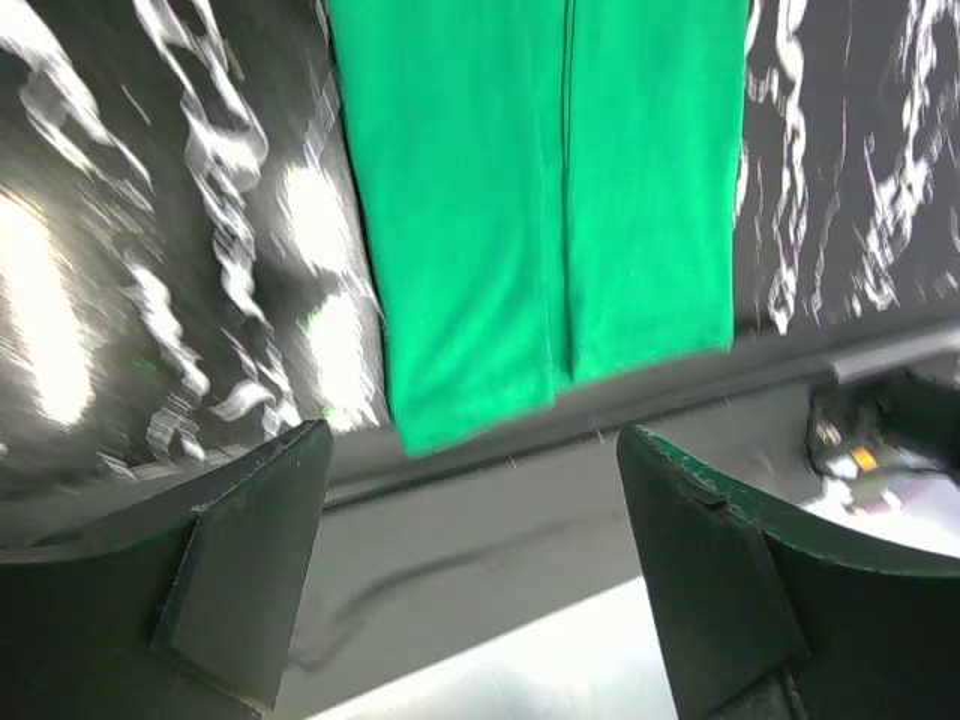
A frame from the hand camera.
What is the forward (approach-axis) distance from the jaw tips to the green fabric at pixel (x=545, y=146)?
1. 4.1 cm
2. 18.9 cm
3. 1.9 cm
4. 8.8 cm
Answer: 2.
Estimate how far the green fabric sits to the left or right of the gripper tips.
1. right 3.2 cm
2. left 3.2 cm
Answer: 1.
